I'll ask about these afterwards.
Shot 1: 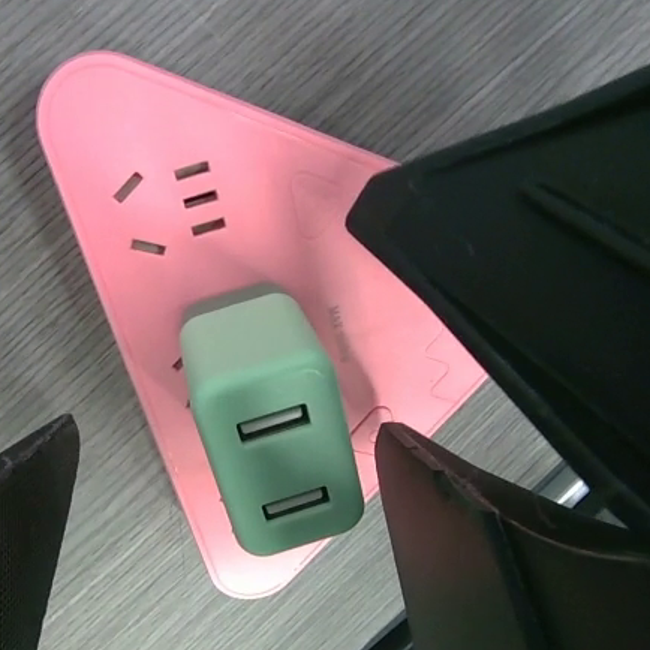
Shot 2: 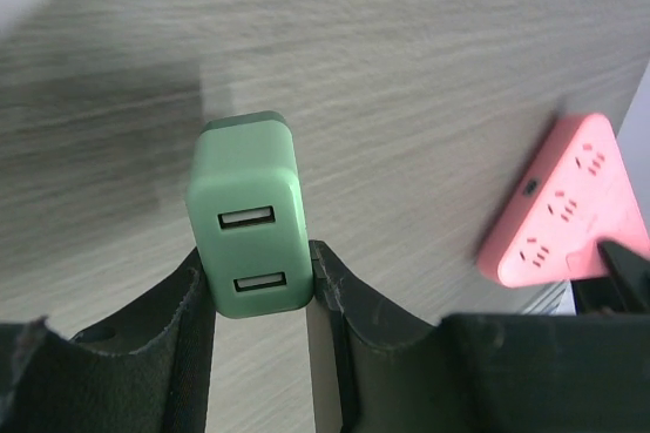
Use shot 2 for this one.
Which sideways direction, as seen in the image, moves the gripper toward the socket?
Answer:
Right.
